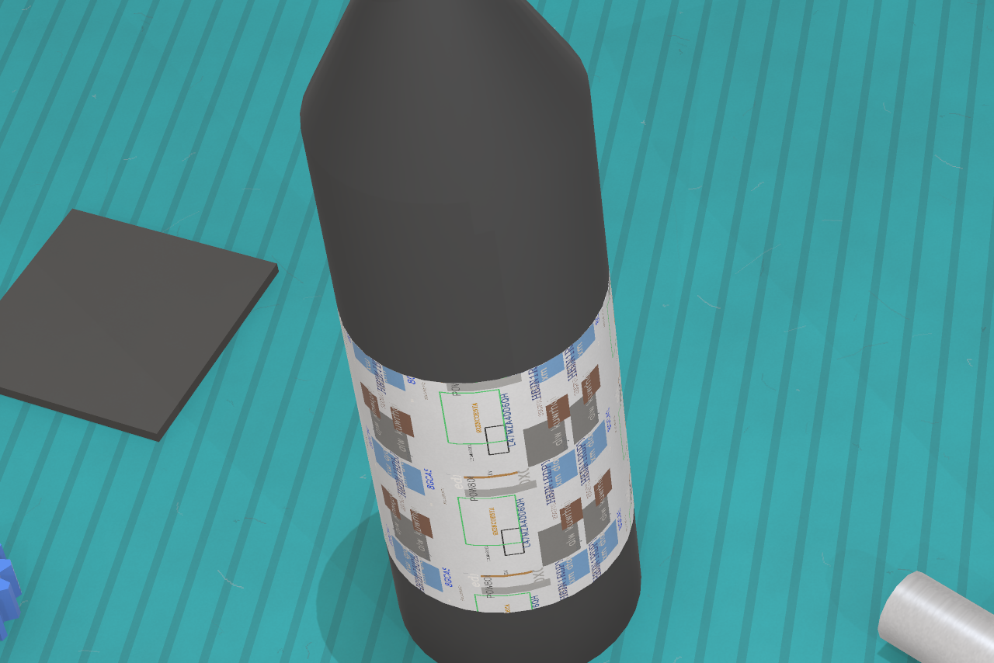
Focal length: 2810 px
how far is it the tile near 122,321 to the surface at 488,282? 31.6 cm or so.
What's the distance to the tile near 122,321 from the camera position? I'd estimate 112.1 cm.
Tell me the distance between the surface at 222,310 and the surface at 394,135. Around 32.1 cm, point to point.
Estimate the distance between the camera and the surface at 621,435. Close to 94.1 cm.
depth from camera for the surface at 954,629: Estimated at 94.9 cm.
